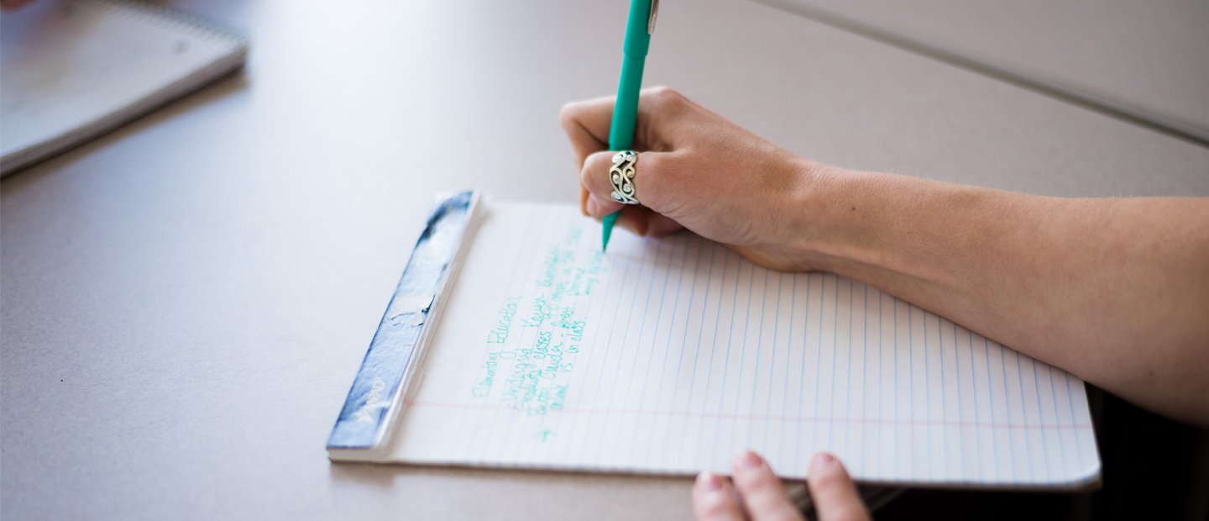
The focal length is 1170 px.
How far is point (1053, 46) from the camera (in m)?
0.642
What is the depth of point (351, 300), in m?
0.517
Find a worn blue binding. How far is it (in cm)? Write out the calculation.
Position in the image: (403, 328)
Opposite edges: (352, 447), (468, 192)
Apparent size = √((468 − 352)² + (447 − 192)²) = 280 px
True size ≈ 11.7 cm
Depth = focal length × true size / apparent size = 1170 × 11.7 / 280 = 48.9 cm
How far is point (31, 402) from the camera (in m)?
0.484
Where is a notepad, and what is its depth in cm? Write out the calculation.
Position in the image: (714, 368)
Opposite edges: (437, 331), (1090, 422)
Apparent size = √((1090 − 437)² + (422 − 331)²) = 659 px
True size ≈ 26.1 cm
Depth = focal length × true size / apparent size = 1170 × 26.1 / 659 = 46.3 cm
